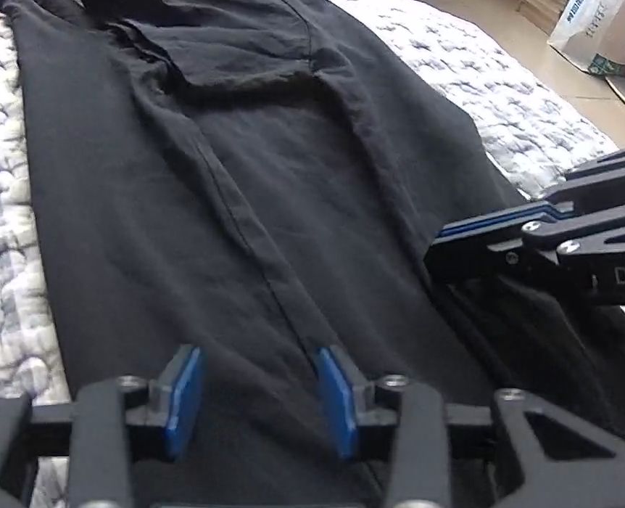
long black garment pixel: (236, 185)
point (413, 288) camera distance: 219 mm.
